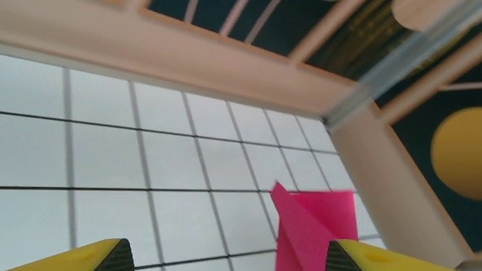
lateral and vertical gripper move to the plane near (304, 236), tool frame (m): 0.066 right, 0.140 down
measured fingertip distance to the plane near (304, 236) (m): 0.219
